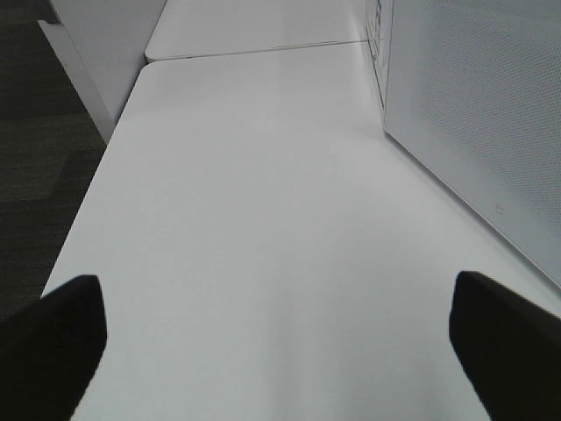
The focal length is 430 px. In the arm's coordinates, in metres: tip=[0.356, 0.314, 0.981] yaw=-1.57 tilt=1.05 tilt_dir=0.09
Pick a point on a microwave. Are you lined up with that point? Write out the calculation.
Microwave: pixel (468, 69)
Spot straight below the gripper: below the image
Gap right in the image ≈ 0.143 m
Gap up in the image ≈ 0.254 m
Image right, in the arm's axes = (cos(yaw), sin(yaw)) = (cos(-1.57), sin(-1.57)) = (0.001, -1.000)
Image up, in the arm's axes = (-sin(yaw), cos(yaw)) = (1.000, 0.001)
Move = gap right * image right + gap up * image up = 0.143 * (0.001, -1.000) + 0.254 * (1.000, 0.001) = (0.254, -0.143) m
Goal = tip + move = (0.356, 0.314) + (0.254, -0.143) = (0.610, 0.171) m
Distance to move = sqrt(0.254^2 + (-0.143)^2) = 0.291 m
Lined up (within 0.02 m)? 0.291 >= 0.02, so no
